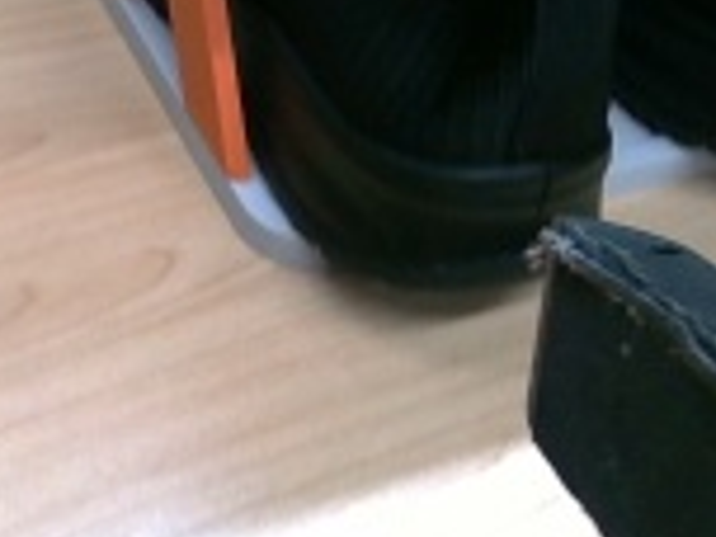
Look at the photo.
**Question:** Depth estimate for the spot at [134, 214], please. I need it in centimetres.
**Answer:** About 30.5 centimetres.

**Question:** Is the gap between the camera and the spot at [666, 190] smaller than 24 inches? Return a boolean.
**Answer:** True

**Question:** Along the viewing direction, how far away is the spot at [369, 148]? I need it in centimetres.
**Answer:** About 26.6 centimetres.

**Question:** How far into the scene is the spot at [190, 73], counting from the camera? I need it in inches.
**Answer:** About 12.1 inches.

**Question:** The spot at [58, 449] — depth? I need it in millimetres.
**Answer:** About 246 millimetres.

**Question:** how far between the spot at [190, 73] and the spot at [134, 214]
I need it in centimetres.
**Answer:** About 4.7 centimetres.

